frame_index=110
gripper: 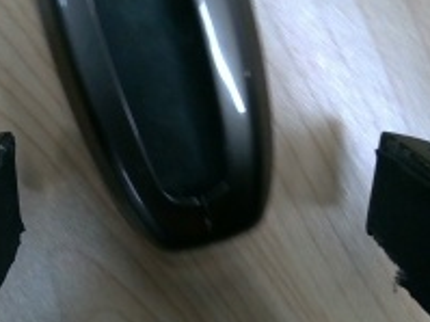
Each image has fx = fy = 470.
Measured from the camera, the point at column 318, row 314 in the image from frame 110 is 12 cm away.
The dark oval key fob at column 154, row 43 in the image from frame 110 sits 9 cm from the camera.
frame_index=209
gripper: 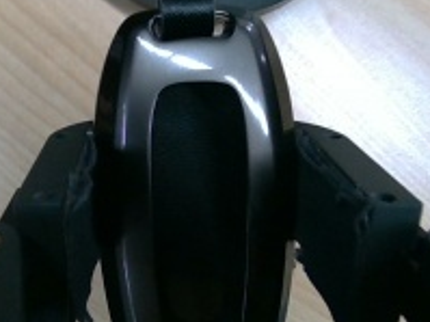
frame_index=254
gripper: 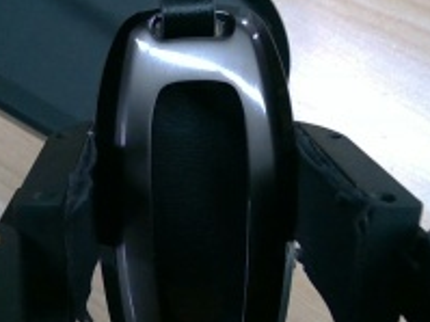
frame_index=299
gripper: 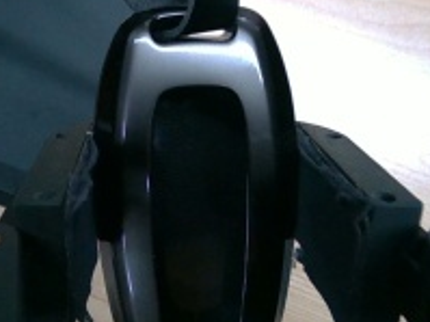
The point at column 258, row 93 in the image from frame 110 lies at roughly 10 cm from the camera.
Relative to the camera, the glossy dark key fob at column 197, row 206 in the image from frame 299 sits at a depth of 9 cm.
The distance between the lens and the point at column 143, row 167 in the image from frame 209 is 9 cm.
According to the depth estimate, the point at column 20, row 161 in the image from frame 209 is 25 cm from the camera.
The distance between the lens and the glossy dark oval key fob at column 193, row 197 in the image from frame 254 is 9 cm.
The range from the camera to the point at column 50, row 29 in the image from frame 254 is 32 cm.
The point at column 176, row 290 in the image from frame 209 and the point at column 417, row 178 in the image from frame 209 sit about 20 cm from each other.
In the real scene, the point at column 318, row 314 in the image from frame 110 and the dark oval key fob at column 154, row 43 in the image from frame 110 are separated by 8 cm, point to point.
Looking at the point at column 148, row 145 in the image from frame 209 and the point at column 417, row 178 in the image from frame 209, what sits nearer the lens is the point at column 148, row 145 in the image from frame 209.
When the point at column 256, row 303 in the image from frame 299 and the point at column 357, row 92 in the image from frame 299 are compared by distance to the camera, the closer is the point at column 256, row 303 in the image from frame 299.
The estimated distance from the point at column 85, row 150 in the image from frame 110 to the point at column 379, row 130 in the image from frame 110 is 7 cm.
